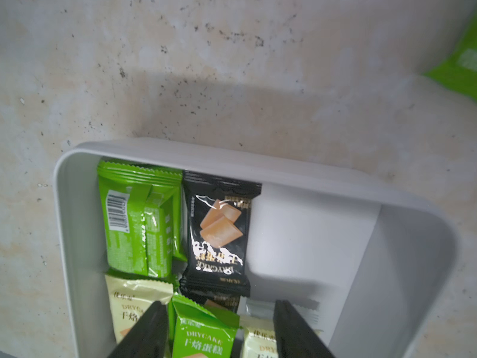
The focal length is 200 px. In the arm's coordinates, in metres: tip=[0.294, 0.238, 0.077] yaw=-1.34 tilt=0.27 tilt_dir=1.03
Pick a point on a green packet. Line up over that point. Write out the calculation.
Green packet: at (202, 336)
Where the gripper would land: (235, 246)
Gap right in the image: about -0.020 m
Gap up in the image: about -0.058 m
Image right, in the arm's axes = (cos(yaw), sin(yaw)) = (cos(-1.34), sin(-1.34)) = (0.229, -0.973)
Image up, in the arm's axes = (-sin(yaw), cos(yaw)) = (0.973, 0.229)
Move = gap right * image right + gap up * image up = -0.020 * (0.229, -0.973) + (-0.058) * (0.973, 0.229) = (-0.061, 0.006) m
New position = tip + move = (0.294, 0.238) + (-0.061, 0.006) = (0.233, 0.244) m
Distance to move = sqrt((-0.061)^2 + 0.006^2) = 0.061 m
Lined up already (within 0.02 m)? 0.061 >= 0.02, so no
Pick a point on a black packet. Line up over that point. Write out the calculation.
Black packet: at (218, 236)
Where the gripper would land: (235, 246)
Gap right in the image: about -0.012 m
Gap up in the image: about 0.007 m
Image right, in the arm's axes = (cos(yaw), sin(yaw)) = (cos(-1.34), sin(-1.34)) = (0.229, -0.973)
Image up, in the arm's axes = (-sin(yaw), cos(yaw)) = (0.973, 0.229)
Move = gap right * image right + gap up * image up = -0.012 * (0.229, -0.973) + 0.007 * (0.973, 0.229) = (0.004, 0.013) m
New position = tip + move = (0.294, 0.238) + (0.004, 0.013) = (0.298, 0.251) m
Distance to move = sqrt(0.004^2 + 0.013^2) = 0.014 m
Lined up already (within 0.02 m)? 0.014 < 0.02, so yes
